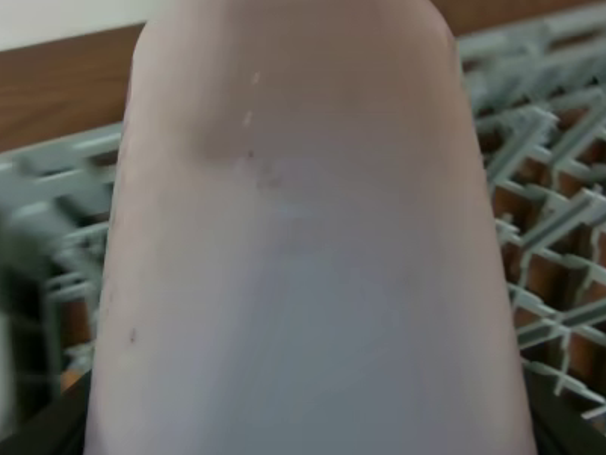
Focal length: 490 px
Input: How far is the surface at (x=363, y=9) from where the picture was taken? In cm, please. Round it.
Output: 7
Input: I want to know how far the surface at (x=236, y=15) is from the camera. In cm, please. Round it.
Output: 7
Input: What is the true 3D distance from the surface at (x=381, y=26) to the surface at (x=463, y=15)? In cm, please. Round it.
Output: 39
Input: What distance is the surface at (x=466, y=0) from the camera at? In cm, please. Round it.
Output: 42
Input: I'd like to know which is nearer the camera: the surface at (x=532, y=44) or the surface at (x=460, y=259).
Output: surface at (x=460, y=259)
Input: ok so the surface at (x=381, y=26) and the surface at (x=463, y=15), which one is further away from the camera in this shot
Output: surface at (x=463, y=15)
